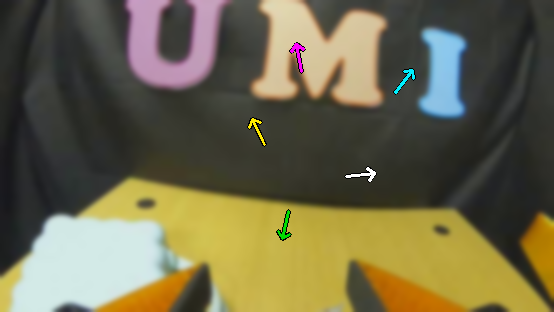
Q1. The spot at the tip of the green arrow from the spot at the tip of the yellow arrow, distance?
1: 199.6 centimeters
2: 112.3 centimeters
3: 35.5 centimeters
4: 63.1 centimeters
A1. 3

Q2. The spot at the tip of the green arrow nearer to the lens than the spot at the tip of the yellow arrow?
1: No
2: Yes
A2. 2

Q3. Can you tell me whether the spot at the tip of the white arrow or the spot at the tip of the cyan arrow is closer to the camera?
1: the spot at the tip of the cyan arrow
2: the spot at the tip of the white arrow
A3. 1

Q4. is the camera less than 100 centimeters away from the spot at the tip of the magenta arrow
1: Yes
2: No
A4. 1

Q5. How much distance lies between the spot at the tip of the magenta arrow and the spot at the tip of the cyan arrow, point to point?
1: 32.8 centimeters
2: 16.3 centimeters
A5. 1

